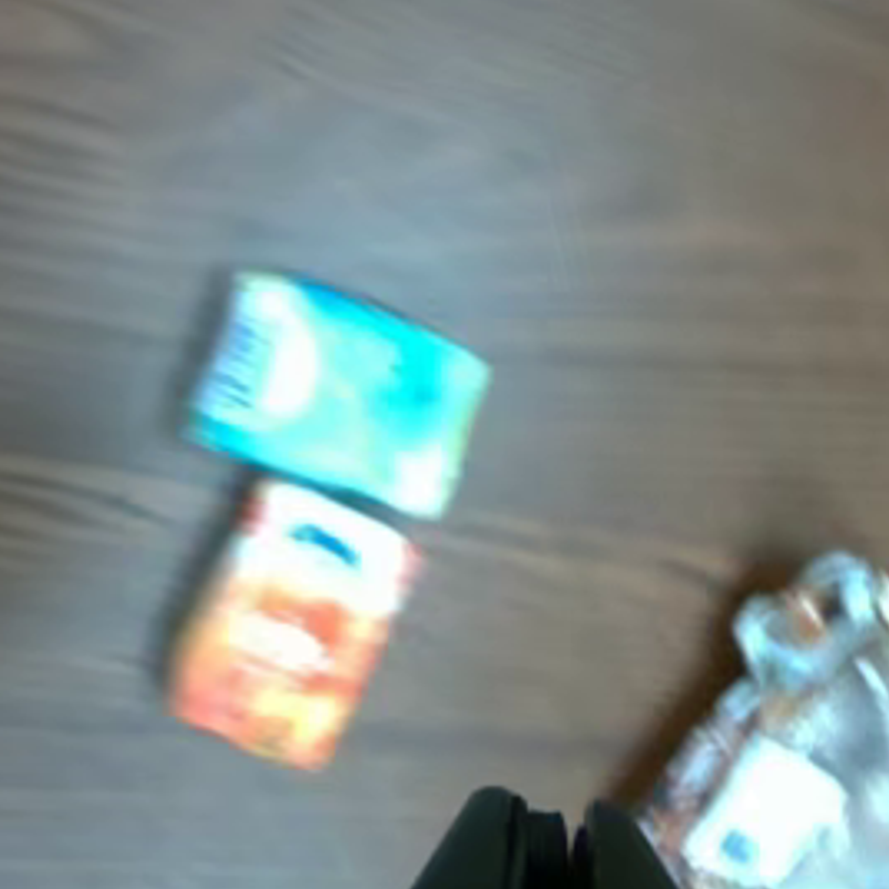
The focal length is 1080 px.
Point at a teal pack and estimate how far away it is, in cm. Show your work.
Location: (336, 396)
Endpoints: (218, 351), (466, 434)
Span in pixels = √((466 − 218)² + (434 − 351)²) = 262 px
Actual span ≈ 7.5 cm
Depth = focal length × actual span ÷ span in pixels = 1080 × 7.5 ÷ 262 = 30.9 cm
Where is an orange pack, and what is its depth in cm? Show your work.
Location: (293, 618)
Endpoints: (235, 740), (345, 510)
Span in pixels = √((345 − 235)² + (740 − 510)²) = 255 px
Actual span ≈ 7.4 cm
Depth = focal length × actual span ÷ span in pixels = 1080 × 7.4 ÷ 255 = 31.3 cm
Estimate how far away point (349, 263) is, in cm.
33.3
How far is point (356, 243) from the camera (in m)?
0.33
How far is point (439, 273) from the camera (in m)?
0.35
